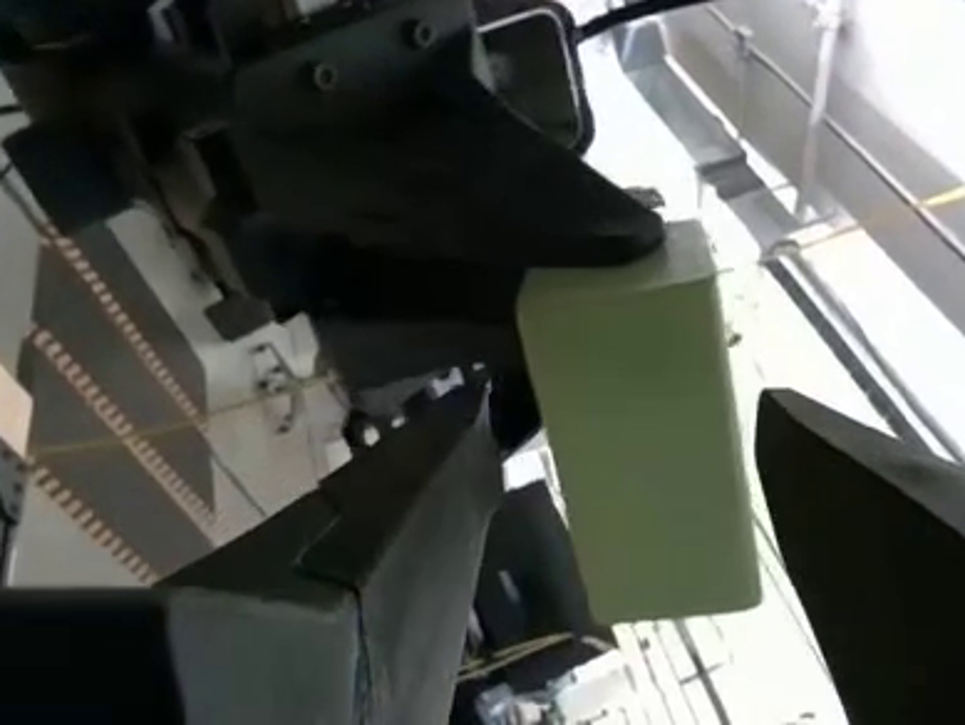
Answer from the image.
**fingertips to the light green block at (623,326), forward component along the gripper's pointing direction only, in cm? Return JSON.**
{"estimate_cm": 1}

